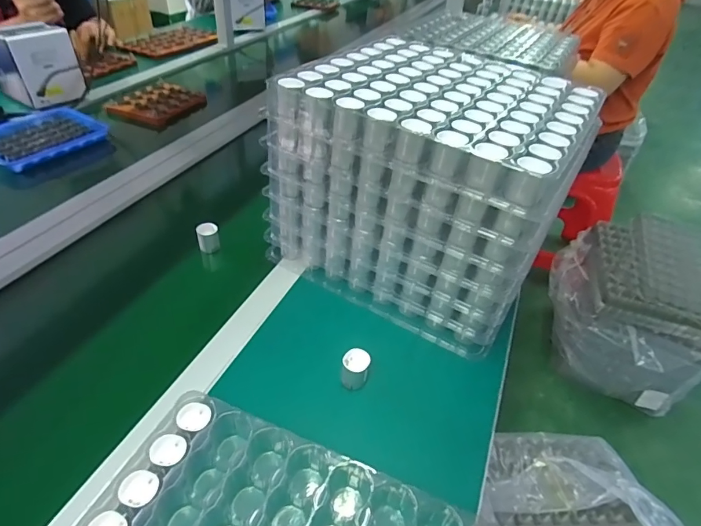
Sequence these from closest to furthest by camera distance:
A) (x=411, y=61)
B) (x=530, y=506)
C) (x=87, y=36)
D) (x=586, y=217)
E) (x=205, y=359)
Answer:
1. (x=205, y=359)
2. (x=411, y=61)
3. (x=530, y=506)
4. (x=87, y=36)
5. (x=586, y=217)

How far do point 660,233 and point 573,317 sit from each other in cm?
38.8

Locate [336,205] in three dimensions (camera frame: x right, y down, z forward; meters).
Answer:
(-0.017, -0.070, 0.536)

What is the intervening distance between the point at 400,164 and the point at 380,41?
1.048 feet

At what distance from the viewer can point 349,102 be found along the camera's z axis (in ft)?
1.518

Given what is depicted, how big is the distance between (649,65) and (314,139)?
1320 mm

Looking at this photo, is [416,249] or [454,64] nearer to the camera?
[416,249]

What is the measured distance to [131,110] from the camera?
1.001m

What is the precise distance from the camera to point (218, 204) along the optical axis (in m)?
1.651

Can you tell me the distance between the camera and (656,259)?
1.281 meters

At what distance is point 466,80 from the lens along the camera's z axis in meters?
0.557

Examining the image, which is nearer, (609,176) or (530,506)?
(530,506)

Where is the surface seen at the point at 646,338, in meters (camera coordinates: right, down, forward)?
(0.820, 0.208, 1.202)

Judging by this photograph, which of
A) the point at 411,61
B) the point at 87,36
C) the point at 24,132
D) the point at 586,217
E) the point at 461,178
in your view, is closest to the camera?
the point at 461,178

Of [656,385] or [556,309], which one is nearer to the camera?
[656,385]

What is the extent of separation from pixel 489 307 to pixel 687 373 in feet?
3.584

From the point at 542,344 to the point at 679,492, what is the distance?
1.744 feet

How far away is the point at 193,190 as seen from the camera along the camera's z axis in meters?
1.566

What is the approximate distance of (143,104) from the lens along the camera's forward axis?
3.403 ft

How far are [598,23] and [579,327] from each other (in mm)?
939

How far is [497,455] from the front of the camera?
877 mm

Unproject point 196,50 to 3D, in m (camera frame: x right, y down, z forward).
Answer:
(-0.522, -0.721, 1.475)

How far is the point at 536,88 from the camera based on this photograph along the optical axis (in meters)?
0.564
